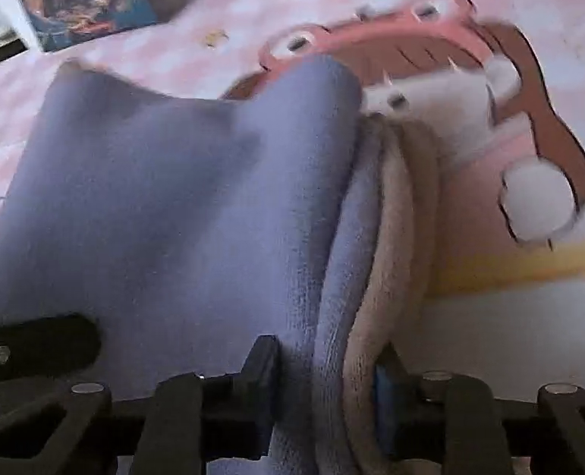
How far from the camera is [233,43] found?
38.8cm

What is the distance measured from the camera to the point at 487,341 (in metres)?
0.193

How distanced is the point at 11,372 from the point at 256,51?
0.285 metres

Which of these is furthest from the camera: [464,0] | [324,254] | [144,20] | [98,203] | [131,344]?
[144,20]

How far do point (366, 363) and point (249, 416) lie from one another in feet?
0.125

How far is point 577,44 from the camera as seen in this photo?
267mm

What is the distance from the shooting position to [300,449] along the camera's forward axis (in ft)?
0.403

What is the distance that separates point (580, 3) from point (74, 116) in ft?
0.937

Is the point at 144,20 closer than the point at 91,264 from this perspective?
No

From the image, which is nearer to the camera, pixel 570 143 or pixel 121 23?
pixel 570 143

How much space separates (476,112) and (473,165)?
36mm

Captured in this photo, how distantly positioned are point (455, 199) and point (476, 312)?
0.186 ft

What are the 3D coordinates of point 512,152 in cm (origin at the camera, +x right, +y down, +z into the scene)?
(9.9, -3.8, 24.0)

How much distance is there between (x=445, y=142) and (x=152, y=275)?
0.153 metres

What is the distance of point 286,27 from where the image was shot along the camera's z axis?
0.376 metres

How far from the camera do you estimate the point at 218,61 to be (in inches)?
14.94

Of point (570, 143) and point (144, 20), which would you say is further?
point (144, 20)

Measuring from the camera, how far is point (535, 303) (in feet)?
0.639

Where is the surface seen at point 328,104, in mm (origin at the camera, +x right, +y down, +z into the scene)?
(11, -41, 169)

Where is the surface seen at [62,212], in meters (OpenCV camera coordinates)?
(-0.084, -0.008, 0.195)

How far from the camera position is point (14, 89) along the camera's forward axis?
0.504 metres

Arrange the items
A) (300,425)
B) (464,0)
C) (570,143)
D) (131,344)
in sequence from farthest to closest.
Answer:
(464,0)
(570,143)
(131,344)
(300,425)

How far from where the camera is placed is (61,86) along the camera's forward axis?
0.750 feet
